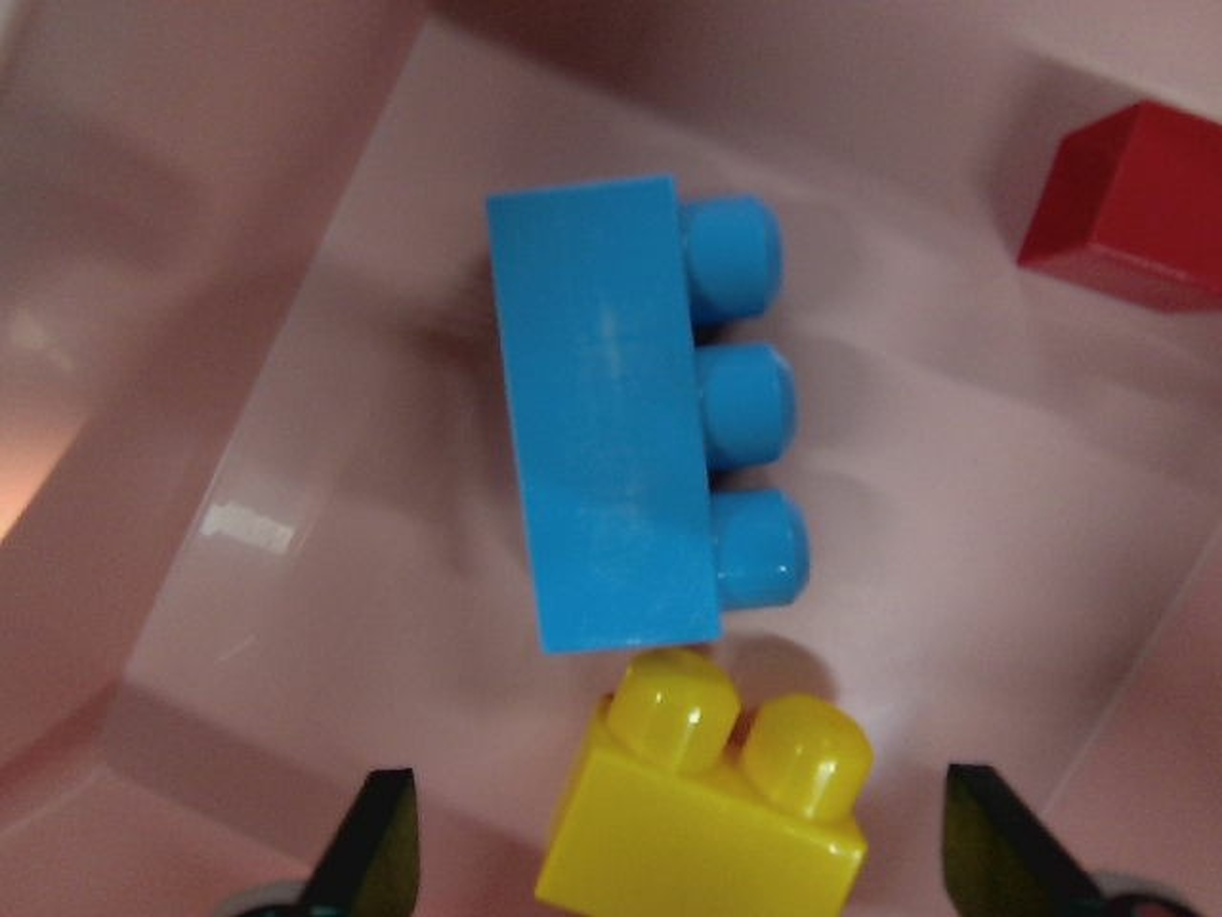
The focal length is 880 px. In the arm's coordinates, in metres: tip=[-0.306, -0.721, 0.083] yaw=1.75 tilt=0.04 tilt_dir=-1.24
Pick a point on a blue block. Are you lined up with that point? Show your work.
Blue block: pixel (625, 411)
Where the gripper would land: (676, 684)
Offset right in the picture ≈ -0.012 m
Offset up in the picture ≈ 0.065 m
Picture right, in the arm's axes = (cos(yaw), sin(yaw)) = (cos(1.75), sin(1.75)) = (-0.178, 0.984)
Picture up, in the arm's axes = (-sin(yaw), cos(yaw)) = (-0.984, -0.178)
Move = offset right × picture right + offset up × picture up = -0.012 × (-0.178, 0.984) + 0.065 × (-0.984, -0.178) = (-0.062, -0.023) m
Target = tip + move = (-0.306, -0.721) + (-0.062, -0.023) = (-0.368, -0.744) m
Length of the move = √((-0.062)² + (-0.023)²) = 0.066 m
Lined up (within 0.02 m)? 0.066 ≥ 0.02, so no
